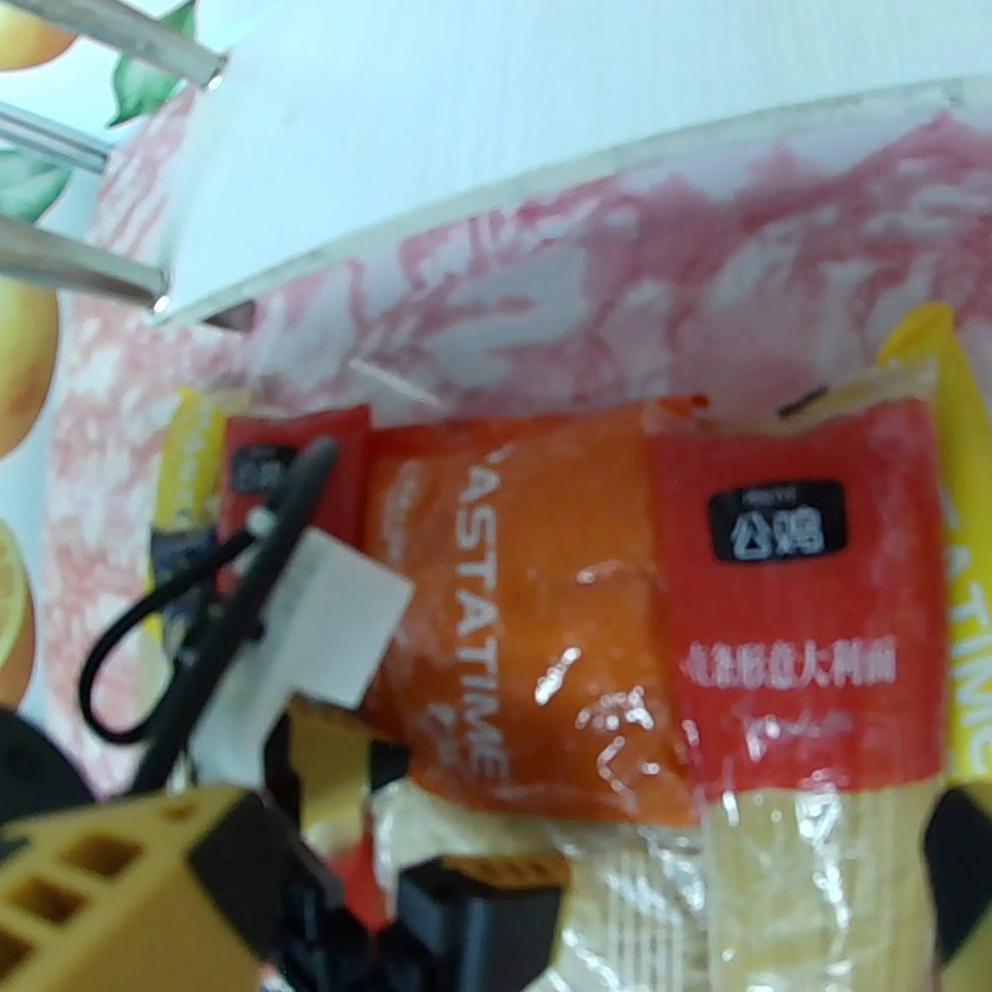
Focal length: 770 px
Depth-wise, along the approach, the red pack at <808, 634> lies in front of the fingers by 3.9 inches.
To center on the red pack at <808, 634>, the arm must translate right.
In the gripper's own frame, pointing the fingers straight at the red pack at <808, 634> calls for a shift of 2.1 inches to the right and 1.7 inches down.
